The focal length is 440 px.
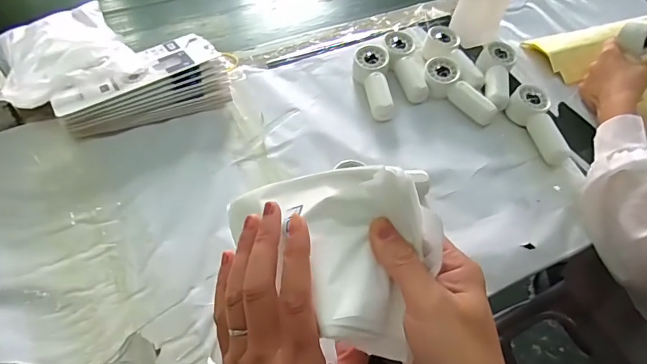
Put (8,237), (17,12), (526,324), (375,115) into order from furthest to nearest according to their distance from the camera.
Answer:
(526,324) > (17,12) > (375,115) > (8,237)

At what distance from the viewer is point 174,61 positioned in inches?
21.02

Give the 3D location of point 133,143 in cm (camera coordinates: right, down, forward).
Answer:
(-22.4, -4.5, 51.6)

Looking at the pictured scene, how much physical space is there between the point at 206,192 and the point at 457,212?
284mm

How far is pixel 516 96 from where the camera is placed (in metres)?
0.564

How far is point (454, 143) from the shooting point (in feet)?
1.805

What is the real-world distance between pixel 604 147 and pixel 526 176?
0.097 meters

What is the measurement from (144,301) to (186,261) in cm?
5.3

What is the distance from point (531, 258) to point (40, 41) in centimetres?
62.4

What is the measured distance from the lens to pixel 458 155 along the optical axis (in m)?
0.539

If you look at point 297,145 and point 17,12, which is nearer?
point 297,145

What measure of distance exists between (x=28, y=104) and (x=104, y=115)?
0.313 feet

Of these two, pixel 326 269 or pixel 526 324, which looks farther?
pixel 526 324

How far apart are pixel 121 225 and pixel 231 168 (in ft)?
0.431

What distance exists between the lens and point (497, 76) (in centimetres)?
58.5

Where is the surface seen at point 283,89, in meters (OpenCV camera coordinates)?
(-0.054, -0.123, 0.583)

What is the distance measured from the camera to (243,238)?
295 mm

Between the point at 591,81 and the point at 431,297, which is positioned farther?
the point at 591,81

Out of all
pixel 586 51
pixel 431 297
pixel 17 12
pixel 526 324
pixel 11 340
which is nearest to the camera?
pixel 431 297

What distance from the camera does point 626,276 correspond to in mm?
452

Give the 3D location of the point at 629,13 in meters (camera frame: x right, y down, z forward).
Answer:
(0.505, -0.277, 0.721)

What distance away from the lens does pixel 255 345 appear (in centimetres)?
27.0

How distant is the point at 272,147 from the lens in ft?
1.727
